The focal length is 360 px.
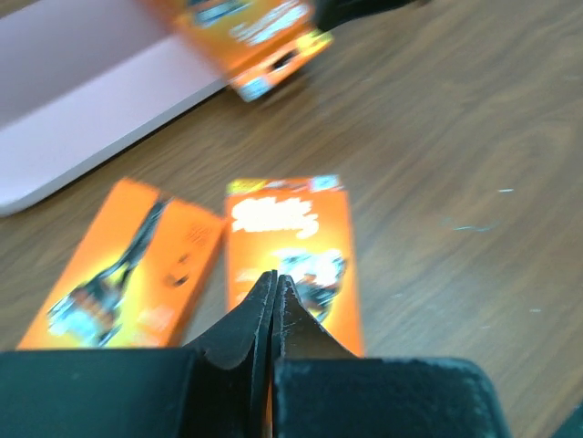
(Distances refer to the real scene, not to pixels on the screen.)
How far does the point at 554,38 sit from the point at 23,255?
0.58 metres

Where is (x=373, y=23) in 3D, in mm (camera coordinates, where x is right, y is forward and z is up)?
(85, 391, 220)

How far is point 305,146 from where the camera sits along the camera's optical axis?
1.121ft

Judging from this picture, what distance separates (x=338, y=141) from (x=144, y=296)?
8.64 inches

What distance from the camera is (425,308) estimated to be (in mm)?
301

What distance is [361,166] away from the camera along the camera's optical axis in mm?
338

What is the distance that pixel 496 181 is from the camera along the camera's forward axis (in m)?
0.34

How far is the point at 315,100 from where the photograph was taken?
357mm

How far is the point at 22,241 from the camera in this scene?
0.992ft

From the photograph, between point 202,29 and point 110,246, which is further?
point 202,29

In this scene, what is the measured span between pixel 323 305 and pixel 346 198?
10.3cm

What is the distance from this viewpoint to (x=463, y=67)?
1.244ft

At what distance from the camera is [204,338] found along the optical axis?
0.267ft

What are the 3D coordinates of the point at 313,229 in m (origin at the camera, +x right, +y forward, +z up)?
(0.013, 0.294, -0.006)

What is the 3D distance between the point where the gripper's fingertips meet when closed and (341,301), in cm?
14.1

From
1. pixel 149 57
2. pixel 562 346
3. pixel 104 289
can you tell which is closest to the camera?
pixel 104 289

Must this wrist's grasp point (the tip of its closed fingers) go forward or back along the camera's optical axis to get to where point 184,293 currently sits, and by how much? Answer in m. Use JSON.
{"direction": "forward", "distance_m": 0.124}

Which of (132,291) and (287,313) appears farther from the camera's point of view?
(132,291)

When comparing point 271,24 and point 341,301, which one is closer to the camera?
point 341,301

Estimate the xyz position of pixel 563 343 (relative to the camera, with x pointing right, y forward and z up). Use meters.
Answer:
(0.225, 0.297, -0.103)

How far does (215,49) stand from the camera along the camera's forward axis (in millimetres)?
307

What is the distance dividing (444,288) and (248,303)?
0.813 ft

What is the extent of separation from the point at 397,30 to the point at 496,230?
24.0cm

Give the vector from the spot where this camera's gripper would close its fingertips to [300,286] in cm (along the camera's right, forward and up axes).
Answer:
(1.0, 13.1, -2.7)

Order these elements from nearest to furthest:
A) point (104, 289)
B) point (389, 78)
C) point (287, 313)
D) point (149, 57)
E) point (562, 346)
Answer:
point (287, 313)
point (104, 289)
point (562, 346)
point (149, 57)
point (389, 78)

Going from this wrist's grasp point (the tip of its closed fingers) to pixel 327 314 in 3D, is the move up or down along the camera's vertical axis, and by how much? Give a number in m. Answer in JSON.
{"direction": "down", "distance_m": 0.047}

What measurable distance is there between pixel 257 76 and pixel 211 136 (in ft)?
0.24
